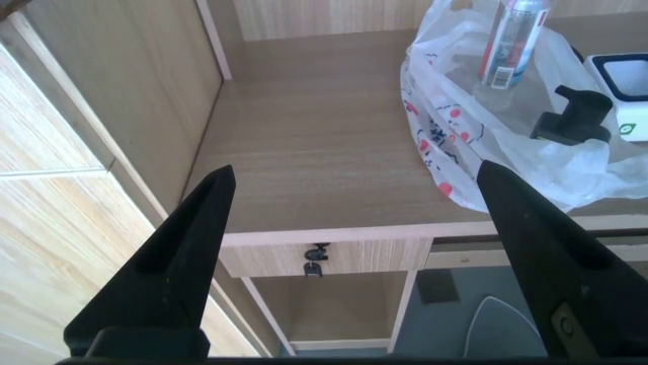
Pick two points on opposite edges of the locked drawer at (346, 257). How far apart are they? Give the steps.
Real size ≈ 27.8 cm
Edges: (223, 263), (427, 254)
Size in the image = √((427 - 223)² + (263 - 254)²) = 204 px
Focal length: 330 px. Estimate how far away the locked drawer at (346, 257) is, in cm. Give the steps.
Distance from the camera = focal length × real size / size in the image = 330 × 27.8 / 204 = 45.0 cm
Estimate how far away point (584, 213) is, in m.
0.367
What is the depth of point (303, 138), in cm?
46.4
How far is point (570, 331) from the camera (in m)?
0.078
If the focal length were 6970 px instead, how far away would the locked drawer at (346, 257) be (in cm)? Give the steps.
Distance from the camera = focal length × real size / size in the image = 6970 × 27.8 / 204 = 949.8 cm
